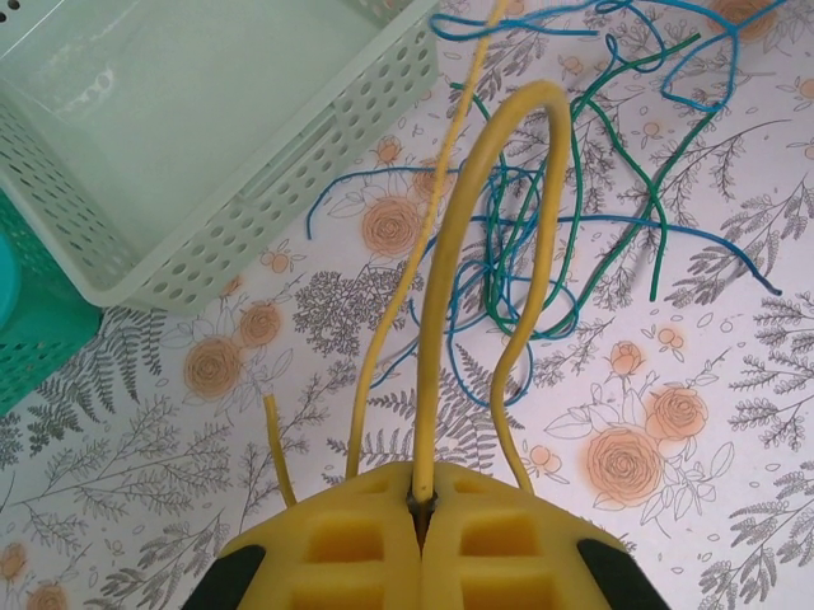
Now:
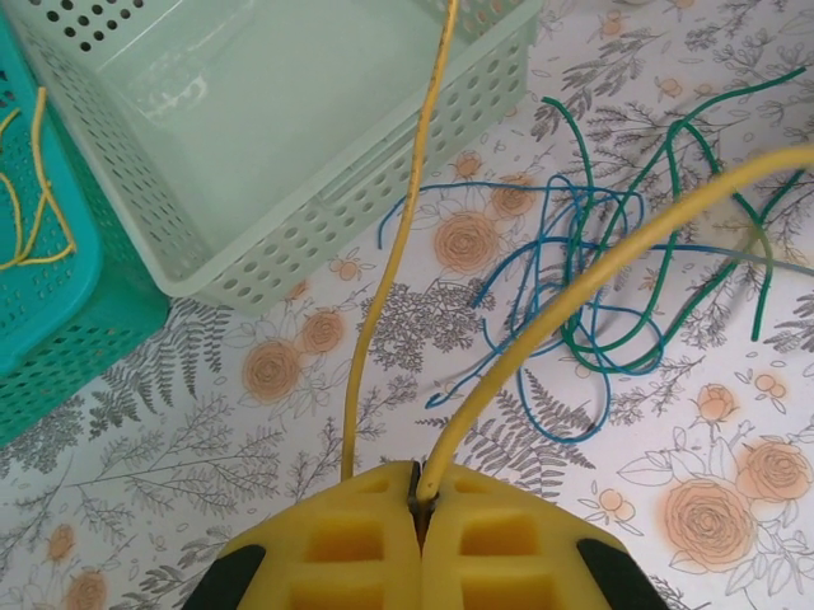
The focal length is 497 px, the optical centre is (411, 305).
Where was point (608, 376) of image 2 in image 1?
[530, 343]
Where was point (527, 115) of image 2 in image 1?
[441, 97]
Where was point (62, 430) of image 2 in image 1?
[0, 449]
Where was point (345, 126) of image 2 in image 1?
[264, 117]
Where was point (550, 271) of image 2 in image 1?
[472, 249]
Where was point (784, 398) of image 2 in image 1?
[682, 348]
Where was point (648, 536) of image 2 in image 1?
[573, 483]
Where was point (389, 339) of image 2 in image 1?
[326, 327]
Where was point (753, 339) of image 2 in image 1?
[652, 298]
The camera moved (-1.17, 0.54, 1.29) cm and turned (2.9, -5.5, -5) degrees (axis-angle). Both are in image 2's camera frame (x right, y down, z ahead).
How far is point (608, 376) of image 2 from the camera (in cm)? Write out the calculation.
Match in image 1: (530, 343)
Lens distortion: small
Corrected for the turn = (530, 343) rotated by (-2.9, 5.5, 5) degrees = (578, 383)
Parallax in x = 578 − 608 = -30 px
Pixels from centre = 578 − 411 = 167 px
Depth = (focal length × move right − pixels from centre × move ahead) / parallax = (497 × (-1.17) − 167 × 1.29) / (-30) = (-581.49 − 215.43) / (-30) = -796.92 / (-30) = 26.6 cm
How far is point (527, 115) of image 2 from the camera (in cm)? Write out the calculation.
Match in image 1: (441, 97)
Lens distortion: small
Corrected for the turn = (441, 97) rotated by (-2.9, 5.5, 5) degrees = (505, 129)
Parallax in x = 505 − 527 = -22 px
Pixels from centre = 505 − 411 = 94 px
Depth = (focal length × move right − pixels from centre × move ahead) / parallax = (497 × (-1.17) − 94 × 1.29) / (-22) = (-581.49 − 121.26) / (-22) = -702.75 / (-22) = 31.9 cm
